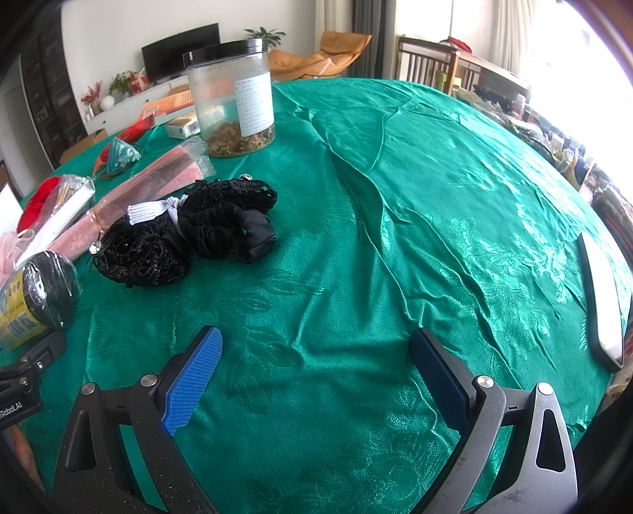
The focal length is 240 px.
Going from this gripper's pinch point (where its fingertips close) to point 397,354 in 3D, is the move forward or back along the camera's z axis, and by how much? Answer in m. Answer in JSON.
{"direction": "back", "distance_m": 0.025}

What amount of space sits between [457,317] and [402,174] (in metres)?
0.135

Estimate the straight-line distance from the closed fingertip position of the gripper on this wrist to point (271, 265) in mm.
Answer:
44

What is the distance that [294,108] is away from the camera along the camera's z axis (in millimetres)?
298

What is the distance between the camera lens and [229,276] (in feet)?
0.441

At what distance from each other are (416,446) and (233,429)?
81mm

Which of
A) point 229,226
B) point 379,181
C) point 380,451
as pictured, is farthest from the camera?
point 379,181

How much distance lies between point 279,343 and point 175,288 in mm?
73

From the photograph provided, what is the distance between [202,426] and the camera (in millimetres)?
84

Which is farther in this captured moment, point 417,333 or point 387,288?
point 387,288

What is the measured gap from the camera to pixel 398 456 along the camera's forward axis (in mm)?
76

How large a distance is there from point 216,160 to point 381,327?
215 millimetres

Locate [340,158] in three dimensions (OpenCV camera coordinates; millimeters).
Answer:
(23, -88, 196)

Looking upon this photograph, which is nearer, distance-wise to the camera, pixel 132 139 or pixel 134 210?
pixel 134 210

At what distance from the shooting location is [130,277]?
0.336 ft

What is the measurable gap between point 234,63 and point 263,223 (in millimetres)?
153

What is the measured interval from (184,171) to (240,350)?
155 mm

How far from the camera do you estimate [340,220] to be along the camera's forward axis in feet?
0.522

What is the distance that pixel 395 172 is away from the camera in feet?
0.652

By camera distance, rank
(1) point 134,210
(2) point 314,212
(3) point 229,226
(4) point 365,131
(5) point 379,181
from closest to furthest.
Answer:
(1) point 134,210
(3) point 229,226
(2) point 314,212
(5) point 379,181
(4) point 365,131

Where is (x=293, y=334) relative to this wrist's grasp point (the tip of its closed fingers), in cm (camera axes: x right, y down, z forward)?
(-1.1, -0.2, -1.5)

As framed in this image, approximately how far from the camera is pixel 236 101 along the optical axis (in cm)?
17.6

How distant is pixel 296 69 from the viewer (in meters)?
1.362

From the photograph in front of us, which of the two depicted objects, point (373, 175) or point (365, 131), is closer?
point (373, 175)

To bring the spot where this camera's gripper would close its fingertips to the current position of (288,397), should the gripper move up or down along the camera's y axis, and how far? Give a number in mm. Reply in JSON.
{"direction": "down", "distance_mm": 23}

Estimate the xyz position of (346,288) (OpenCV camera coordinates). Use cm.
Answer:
(1.7, 1.4, 12.9)

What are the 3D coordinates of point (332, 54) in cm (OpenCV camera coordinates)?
(15.3, -176.7, 152.0)
